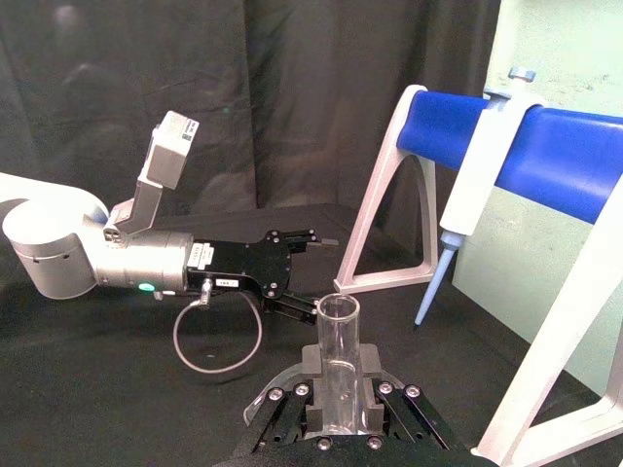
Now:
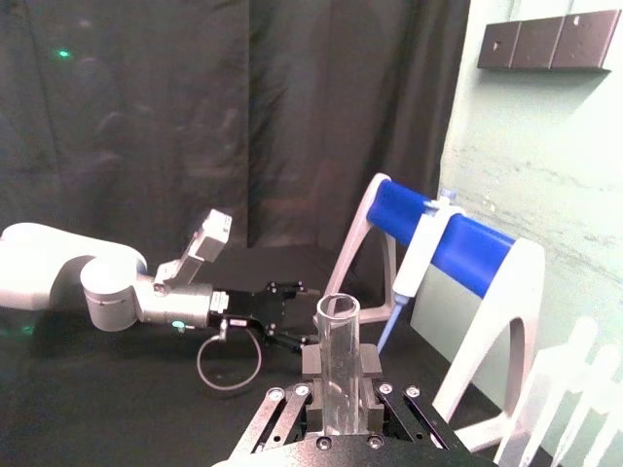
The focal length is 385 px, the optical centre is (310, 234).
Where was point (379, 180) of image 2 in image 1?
[411, 93]
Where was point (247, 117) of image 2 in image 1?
[245, 46]
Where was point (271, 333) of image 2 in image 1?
[271, 294]
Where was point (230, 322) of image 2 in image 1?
[216, 282]
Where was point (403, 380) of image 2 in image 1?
[454, 356]
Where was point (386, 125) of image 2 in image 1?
[415, 51]
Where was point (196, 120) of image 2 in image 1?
[183, 52]
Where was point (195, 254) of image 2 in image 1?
[146, 177]
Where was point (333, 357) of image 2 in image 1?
moved
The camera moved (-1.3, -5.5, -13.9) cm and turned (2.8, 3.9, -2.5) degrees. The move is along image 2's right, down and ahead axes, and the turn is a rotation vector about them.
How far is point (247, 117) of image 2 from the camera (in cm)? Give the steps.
Same point in image 1: (245, 46)
Lens distortion: small
Corrected for the turn = (245, 46) rotated by (-2.8, -3.9, 2.5) degrees = (227, 63)
Shift in y = 63 - 117 = -54 px
Pixels from centre = 63 - 234 = -171 px
Depth = (focal length × move down - pixels from centre × move ahead) / shift = (385 × (-5.5) - (-171) × (-13.9)) / (-54) = (-2117.5 - 2376.9) / (-54) = -4494.4 / (-54) = 83.2 cm
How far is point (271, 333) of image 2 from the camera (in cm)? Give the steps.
Same point in image 1: (271, 294)
Lens distortion: small
Corrected for the turn = (271, 294) rotated by (-2.8, -3.9, 2.5) degrees = (241, 312)
Shift in x = 241 - 271 = -30 px
Pixels from centre = 241 - 310 = -69 px
Depth = (focal length × move right - pixels from centre × move ahead) / shift = (385 × (-1.3) - (-69) × (-13.9)) / (-30) = (-500.5 - 959.1) / (-30) = -1459.6 / (-30) = 48.7 cm
